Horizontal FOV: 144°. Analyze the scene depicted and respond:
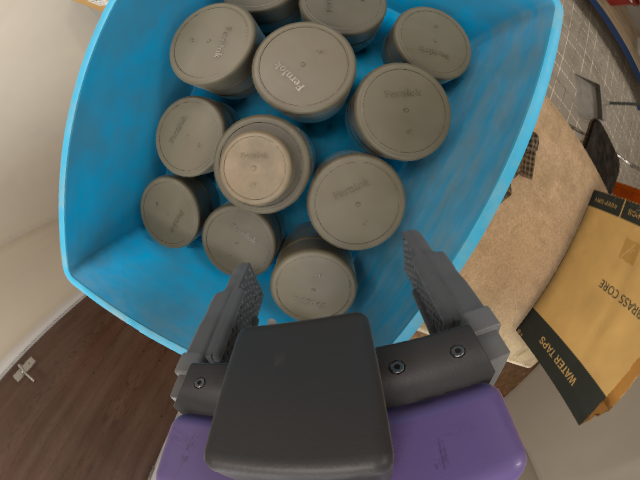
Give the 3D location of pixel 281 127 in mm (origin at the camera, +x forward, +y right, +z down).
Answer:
(263, -43, -126)

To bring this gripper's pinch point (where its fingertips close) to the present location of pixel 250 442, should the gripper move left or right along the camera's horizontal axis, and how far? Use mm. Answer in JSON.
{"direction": "left", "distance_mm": 16}

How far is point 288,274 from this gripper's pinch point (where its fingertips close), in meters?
0.182

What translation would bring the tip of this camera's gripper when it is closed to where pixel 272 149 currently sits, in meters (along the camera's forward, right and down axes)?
(0.088, -0.054, -0.109)

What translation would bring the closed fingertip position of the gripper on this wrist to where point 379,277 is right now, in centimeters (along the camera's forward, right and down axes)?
(17.6, 7.5, 3.4)

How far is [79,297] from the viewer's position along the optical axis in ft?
3.045

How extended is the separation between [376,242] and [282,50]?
25.8 centimetres

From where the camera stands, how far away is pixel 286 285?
0.338 m

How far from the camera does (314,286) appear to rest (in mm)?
337

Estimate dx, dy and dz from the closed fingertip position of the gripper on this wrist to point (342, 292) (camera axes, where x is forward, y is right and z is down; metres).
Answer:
(0.182, 0.025, 0.055)

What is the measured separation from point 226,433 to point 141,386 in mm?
1279

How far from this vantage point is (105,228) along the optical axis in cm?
28.9

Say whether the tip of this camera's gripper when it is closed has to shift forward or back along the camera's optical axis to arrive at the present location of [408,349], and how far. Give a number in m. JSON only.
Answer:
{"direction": "back", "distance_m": 0.093}

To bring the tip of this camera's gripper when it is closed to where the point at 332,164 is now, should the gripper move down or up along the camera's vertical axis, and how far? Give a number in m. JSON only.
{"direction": "up", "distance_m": 0.101}

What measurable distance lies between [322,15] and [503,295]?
2.184ft

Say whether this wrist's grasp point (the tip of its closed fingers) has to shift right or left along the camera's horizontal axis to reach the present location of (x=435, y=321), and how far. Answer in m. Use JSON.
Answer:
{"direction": "right", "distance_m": 0.047}

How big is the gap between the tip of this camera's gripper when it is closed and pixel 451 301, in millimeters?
84

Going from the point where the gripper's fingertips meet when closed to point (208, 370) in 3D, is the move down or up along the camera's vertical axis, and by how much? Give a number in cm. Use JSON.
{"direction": "down", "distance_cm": 2.7}

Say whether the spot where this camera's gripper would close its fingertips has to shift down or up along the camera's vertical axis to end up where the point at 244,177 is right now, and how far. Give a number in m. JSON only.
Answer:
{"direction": "up", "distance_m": 0.083}

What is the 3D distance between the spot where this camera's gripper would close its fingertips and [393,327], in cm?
13.8
